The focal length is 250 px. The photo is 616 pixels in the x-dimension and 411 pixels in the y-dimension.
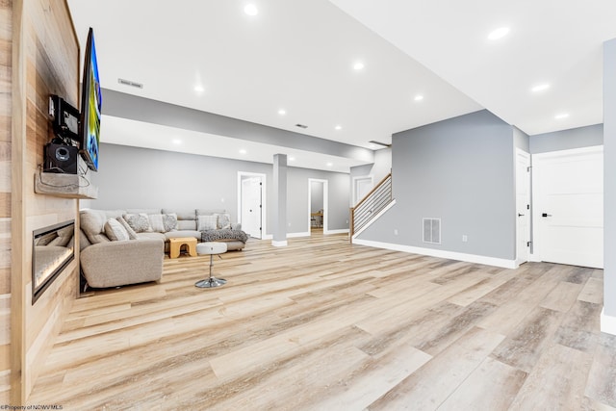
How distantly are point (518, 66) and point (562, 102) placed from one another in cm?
151

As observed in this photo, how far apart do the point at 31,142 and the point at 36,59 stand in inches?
19.3

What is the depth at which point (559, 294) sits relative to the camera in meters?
3.05

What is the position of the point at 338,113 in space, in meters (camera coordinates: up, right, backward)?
(1.78, 0.59, -4.84)

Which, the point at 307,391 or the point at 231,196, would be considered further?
the point at 231,196

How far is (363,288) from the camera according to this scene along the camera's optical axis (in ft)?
10.4

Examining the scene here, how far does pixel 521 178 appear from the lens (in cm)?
457

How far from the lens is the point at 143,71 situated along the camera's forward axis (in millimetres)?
3381

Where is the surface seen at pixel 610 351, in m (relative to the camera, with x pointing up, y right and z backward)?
(-1.07, 2.22, -1.84)

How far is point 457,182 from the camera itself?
4938mm

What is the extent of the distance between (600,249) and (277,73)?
5.95 meters

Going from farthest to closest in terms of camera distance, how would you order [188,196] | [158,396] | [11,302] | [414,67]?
1. [188,196]
2. [414,67]
3. [158,396]
4. [11,302]

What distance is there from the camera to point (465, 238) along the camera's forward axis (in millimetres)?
4801

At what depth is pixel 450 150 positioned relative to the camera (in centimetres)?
504

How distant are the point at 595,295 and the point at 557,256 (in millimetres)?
2086

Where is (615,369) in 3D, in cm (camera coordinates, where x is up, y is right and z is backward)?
(-107, 201, -163)

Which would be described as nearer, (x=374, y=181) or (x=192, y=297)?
(x=192, y=297)

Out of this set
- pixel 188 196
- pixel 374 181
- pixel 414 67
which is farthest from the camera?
pixel 374 181

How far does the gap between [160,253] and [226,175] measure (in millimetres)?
4499

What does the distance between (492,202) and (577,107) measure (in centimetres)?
172

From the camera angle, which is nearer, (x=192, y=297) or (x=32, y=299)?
(x=32, y=299)

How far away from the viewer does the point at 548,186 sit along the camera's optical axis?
15.5ft

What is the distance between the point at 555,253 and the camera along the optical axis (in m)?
4.67
